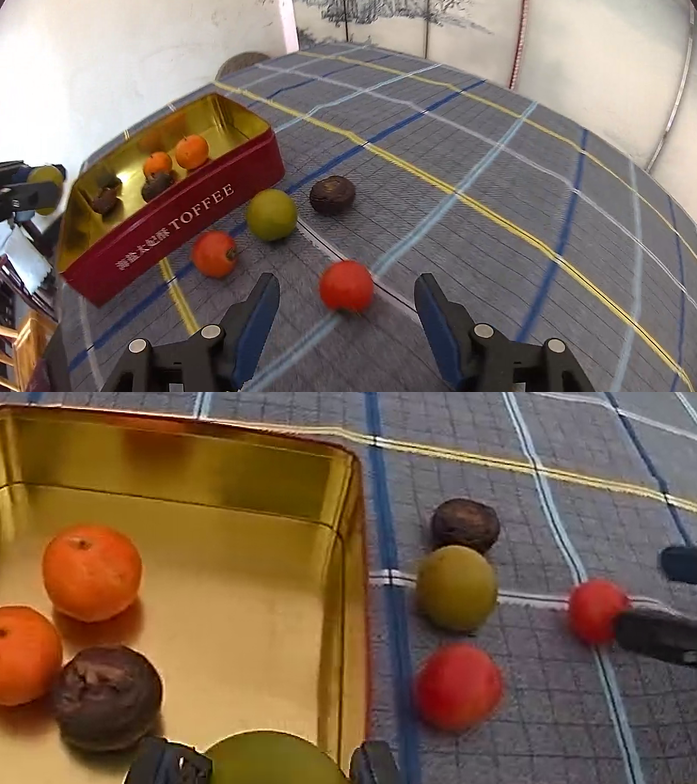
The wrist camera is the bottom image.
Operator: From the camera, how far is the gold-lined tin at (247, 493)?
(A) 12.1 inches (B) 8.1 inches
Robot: A
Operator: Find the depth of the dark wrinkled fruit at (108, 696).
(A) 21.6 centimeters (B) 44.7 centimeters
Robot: A
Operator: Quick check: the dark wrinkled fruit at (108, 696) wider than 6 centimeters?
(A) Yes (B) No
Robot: B
